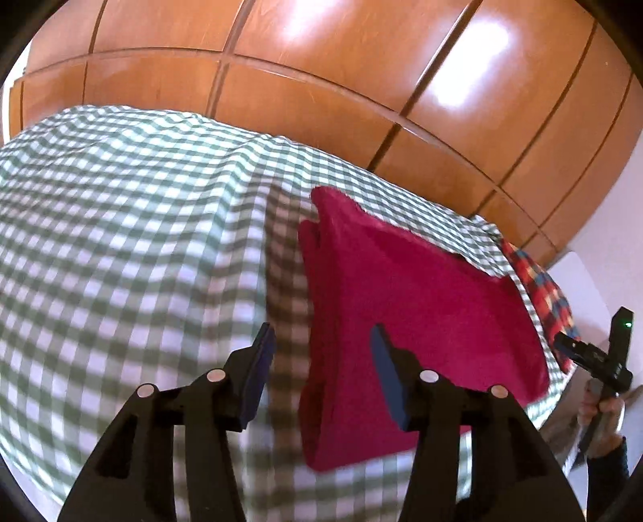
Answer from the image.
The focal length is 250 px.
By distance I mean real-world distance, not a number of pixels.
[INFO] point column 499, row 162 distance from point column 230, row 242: 712 mm
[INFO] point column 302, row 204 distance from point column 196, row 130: 244 mm
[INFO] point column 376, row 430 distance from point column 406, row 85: 572 mm
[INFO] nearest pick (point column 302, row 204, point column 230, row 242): point column 230, row 242
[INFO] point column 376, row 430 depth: 142 mm
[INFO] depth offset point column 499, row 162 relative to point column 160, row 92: 169 mm
